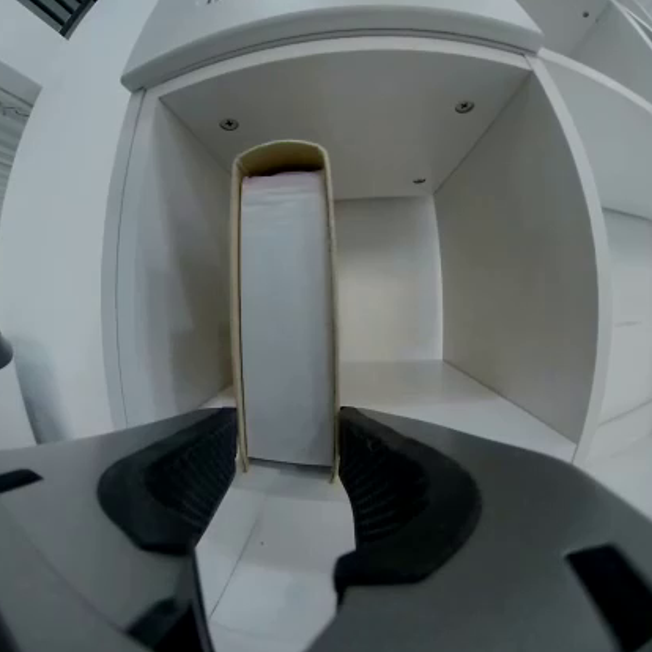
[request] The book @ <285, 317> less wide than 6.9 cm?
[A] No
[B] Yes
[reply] B
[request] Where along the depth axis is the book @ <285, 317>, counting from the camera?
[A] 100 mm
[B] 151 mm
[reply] A
